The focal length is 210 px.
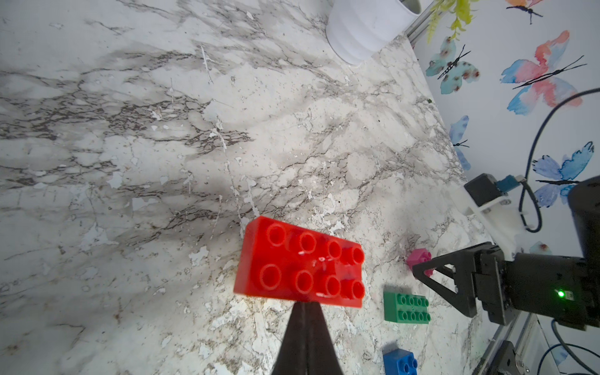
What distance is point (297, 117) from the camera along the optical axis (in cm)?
28.8

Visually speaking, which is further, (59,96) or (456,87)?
(456,87)

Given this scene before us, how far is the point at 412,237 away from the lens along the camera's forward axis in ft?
1.14

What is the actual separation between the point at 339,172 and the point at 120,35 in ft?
0.90

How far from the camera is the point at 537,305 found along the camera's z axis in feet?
0.62

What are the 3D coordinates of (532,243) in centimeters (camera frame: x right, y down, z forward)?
(54.9, 11.6, 50.0)

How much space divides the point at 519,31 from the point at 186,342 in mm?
821

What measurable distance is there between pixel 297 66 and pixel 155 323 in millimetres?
329

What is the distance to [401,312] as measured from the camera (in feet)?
0.84

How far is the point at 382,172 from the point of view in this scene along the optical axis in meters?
0.35

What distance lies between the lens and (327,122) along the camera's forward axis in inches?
12.47

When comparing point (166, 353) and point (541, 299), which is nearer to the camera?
point (166, 353)

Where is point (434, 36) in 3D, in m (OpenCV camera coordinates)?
(0.389, -0.428, 0.618)

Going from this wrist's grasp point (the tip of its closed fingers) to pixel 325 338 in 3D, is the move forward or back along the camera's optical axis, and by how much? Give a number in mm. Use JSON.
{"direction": "back", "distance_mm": 25}

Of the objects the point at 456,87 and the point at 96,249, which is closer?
the point at 96,249

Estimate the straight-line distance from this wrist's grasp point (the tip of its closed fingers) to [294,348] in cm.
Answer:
2.9

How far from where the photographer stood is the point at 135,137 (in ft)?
0.60

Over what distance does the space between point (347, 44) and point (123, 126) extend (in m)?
0.35

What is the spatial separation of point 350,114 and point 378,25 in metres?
0.13

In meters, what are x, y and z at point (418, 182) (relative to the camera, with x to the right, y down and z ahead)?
(0.224, -0.017, 0.407)

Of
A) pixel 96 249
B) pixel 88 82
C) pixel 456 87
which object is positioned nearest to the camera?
pixel 96 249

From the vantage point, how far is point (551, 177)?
0.47m

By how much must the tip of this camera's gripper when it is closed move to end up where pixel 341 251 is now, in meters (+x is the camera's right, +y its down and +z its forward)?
(0.020, -0.022, 0.012)

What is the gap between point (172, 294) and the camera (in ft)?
0.54

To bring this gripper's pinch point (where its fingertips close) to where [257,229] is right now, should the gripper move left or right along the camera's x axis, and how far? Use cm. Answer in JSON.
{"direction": "left", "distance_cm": 1.9}

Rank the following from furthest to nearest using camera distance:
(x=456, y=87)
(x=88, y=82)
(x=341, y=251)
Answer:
(x=456, y=87)
(x=88, y=82)
(x=341, y=251)

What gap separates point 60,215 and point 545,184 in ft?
2.61
